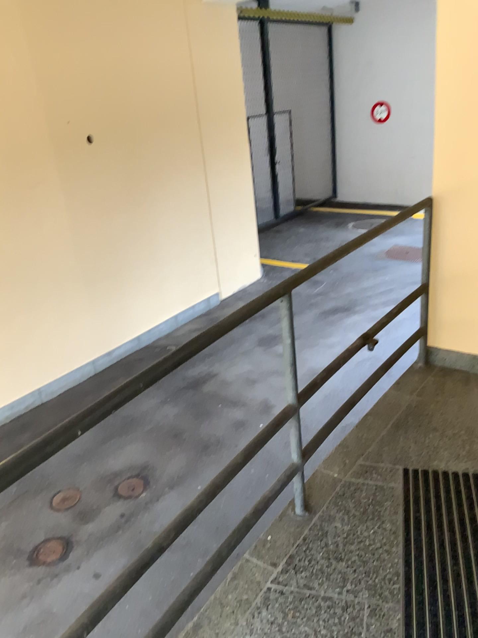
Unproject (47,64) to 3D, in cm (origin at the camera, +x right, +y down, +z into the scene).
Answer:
(-158, -205, 440)

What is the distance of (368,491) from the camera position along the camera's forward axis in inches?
81.9

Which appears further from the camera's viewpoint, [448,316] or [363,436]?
[448,316]

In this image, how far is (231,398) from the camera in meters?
4.54

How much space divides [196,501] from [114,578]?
0.44m

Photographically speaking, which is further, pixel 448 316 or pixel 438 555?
pixel 448 316

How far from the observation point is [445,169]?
8.60ft

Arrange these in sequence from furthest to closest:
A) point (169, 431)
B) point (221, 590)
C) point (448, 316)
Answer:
1. point (169, 431)
2. point (448, 316)
3. point (221, 590)

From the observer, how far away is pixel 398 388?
2818mm

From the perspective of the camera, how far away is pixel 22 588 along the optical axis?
2.90m

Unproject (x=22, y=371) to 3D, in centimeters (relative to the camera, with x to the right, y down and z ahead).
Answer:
(-189, 52, 465)

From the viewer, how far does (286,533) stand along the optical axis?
193cm

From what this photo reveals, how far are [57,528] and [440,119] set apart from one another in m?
3.23

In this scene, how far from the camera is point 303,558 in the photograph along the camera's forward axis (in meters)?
1.82

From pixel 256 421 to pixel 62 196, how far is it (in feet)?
8.53

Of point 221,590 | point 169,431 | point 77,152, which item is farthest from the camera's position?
point 77,152

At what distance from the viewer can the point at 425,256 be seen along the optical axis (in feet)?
9.38

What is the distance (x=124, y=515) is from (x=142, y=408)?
1.10 meters

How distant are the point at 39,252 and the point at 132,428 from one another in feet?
5.75

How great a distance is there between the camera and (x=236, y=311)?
150cm

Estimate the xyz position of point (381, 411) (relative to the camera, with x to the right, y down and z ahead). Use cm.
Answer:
(70, 49, 260)

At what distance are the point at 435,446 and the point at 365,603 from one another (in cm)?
86

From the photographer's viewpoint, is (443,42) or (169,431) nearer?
(443,42)
